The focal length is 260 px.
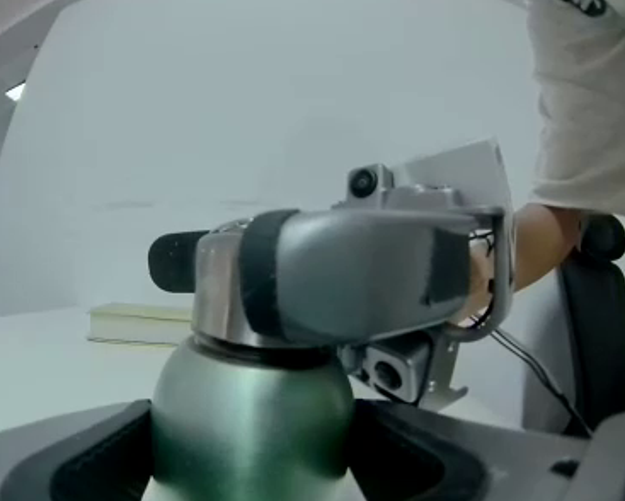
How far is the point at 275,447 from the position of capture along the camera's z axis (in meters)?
0.065

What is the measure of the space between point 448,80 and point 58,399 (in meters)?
1.054

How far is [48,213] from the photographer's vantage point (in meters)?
0.520

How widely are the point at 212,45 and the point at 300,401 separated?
916 mm

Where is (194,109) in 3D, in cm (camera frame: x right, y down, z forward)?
(-29.5, -38.5, 59.9)

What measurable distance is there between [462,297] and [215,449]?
3.66 inches

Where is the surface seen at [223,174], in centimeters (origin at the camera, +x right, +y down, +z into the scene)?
(-20.6, -18.7, 58.5)

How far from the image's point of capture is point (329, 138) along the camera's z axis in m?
0.621

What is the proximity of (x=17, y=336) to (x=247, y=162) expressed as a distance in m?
0.584

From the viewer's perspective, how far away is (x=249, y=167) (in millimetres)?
593

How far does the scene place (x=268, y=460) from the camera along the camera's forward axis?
6.3cm

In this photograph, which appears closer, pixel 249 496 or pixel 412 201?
pixel 249 496

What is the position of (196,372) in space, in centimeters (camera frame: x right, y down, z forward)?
(-3.5, 3.8, 6.9)

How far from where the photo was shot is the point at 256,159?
0.597 metres

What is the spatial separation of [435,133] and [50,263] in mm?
1135

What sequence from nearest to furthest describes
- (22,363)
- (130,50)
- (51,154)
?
1. (22,363)
2. (51,154)
3. (130,50)

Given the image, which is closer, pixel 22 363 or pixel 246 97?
pixel 22 363

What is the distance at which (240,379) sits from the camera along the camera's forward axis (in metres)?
0.068

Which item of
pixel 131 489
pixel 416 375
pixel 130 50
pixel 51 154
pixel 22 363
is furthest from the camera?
pixel 130 50

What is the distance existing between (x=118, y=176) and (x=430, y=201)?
0.735 metres

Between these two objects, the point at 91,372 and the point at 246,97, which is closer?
the point at 91,372

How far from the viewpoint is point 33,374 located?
0.153m

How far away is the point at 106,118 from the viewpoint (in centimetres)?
57.3
